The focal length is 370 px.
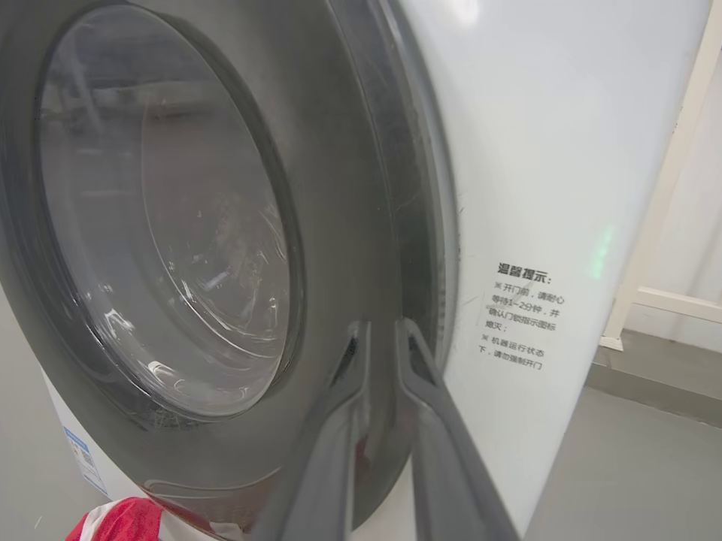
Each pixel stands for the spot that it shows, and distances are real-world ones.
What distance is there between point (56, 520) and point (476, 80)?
771 mm

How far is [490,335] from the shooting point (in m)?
0.170

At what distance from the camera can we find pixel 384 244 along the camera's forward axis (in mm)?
143

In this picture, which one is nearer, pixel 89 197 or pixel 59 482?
pixel 89 197

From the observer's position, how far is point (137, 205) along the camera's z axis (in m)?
0.324

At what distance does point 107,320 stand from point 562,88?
393 mm

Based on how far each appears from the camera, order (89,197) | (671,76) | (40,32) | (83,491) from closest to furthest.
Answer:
1. (671,76)
2. (40,32)
3. (89,197)
4. (83,491)

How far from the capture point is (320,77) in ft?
0.464

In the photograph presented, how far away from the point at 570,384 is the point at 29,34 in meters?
0.383

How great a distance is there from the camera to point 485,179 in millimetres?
157

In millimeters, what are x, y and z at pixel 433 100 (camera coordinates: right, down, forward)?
(30, -71, 159)

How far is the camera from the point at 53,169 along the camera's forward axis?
0.313 metres

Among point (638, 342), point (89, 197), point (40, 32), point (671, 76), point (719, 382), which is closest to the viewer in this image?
point (671, 76)

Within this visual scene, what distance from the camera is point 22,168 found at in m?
0.308

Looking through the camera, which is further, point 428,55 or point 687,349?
point 687,349

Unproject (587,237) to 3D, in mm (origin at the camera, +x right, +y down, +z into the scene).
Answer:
(88, -13, 144)

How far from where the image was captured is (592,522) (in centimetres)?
55.6

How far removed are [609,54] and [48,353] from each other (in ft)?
1.519

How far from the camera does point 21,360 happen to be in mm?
884

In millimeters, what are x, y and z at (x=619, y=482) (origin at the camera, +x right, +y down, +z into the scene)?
(479, 393, 634)

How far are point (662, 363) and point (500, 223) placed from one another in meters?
1.061

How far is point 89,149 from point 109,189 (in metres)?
0.034

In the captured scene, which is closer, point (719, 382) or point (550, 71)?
point (550, 71)
